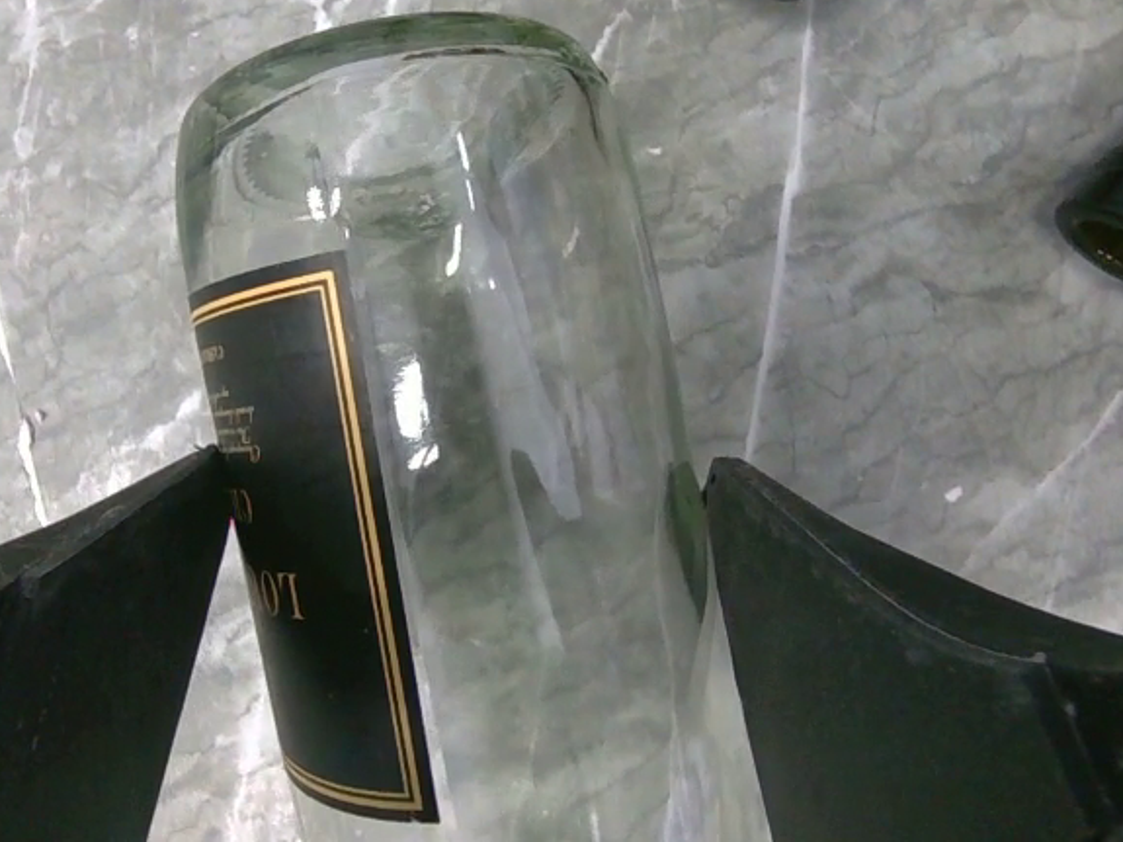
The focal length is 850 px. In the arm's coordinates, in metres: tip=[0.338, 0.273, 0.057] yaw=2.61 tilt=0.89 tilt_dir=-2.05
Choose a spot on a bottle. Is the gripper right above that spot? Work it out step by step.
Bottle: pixel (432, 342)
Where the gripper would land: (465, 475)
Offset right in the picture ~ -0.002 m
Offset up in the picture ~ 0.022 m
Picture right, in the arm's axes = (cos(yaw), sin(yaw)) = (cos(2.61), sin(2.61)) = (-0.862, 0.507)
Picture up, in the arm's axes = (-sin(yaw), cos(yaw)) = (-0.507, -0.862)
Move = offset right * picture right + offset up * picture up = -0.002 * (-0.862, 0.507) + 0.022 * (-0.507, -0.862) = (-0.009, -0.020) m
Target = tip + move = (0.338, 0.273) + (-0.009, -0.020) = (0.329, 0.253) m
Length of the move = sqrt((-0.009)**2 + (-0.020)**2) = 0.022 m
Lined up (within 0.02 m)? 0.022 >= 0.02, so no
